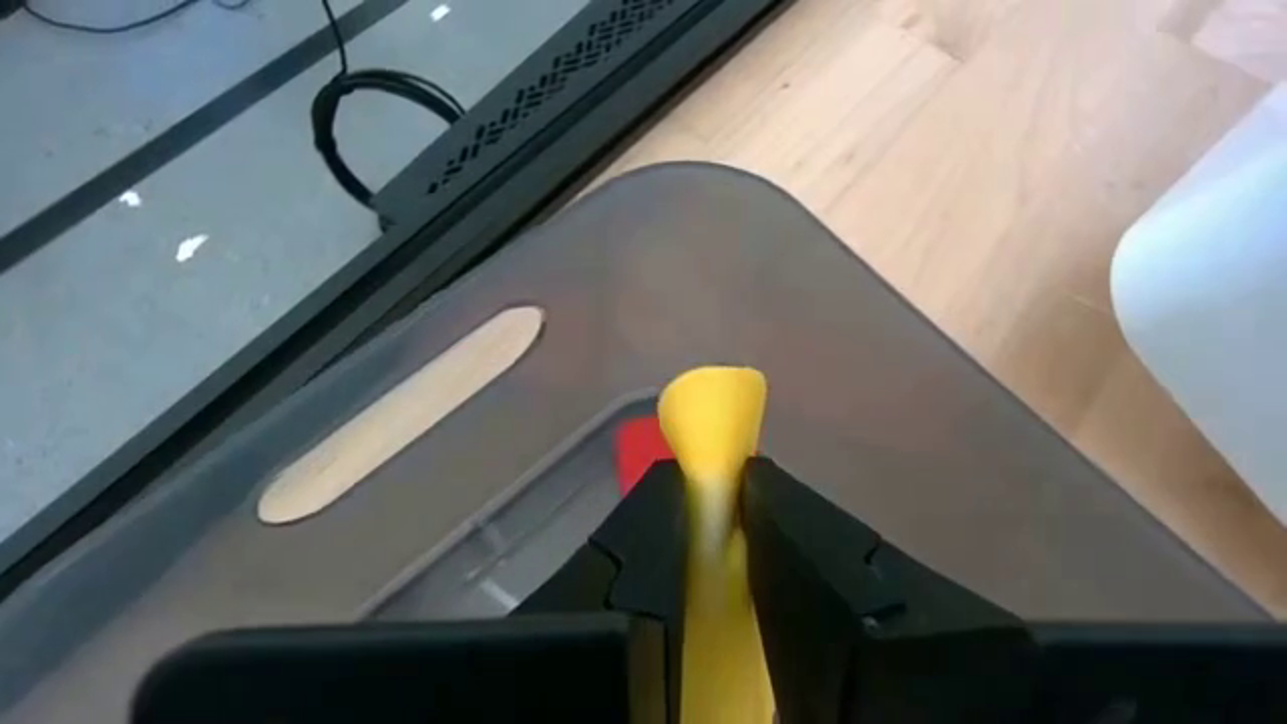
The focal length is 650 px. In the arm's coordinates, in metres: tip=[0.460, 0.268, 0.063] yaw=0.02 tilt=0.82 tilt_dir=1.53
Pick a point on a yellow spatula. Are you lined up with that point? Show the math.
Yellow spatula: at (712, 399)
Going straight down, the gripper lands at: (677, 551)
Offset right in the image: about 0.001 m
Offset up in the image: about 0.012 m
Image right, in the arm's axes = (cos(yaw), sin(yaw)) = (cos(0.02), sin(0.02)) = (1.000, 0.020)
Image up, in the arm's axes = (-sin(yaw), cos(yaw)) = (-0.020, 1.000)
Move = offset right * image right + offset up * image up = 0.001 * (1.000, 0.020) + 0.012 * (-0.020, 1.000) = (0.001, 0.012) m
Goal = tip + move = (0.460, 0.268) + (0.001, 0.012) = (0.461, 0.280) m
Length of the move = sqrt(0.001^2 + 0.012^2) = 0.012 m
Lined up (within 0.02 m)? 0.012 < 0.02, so yes
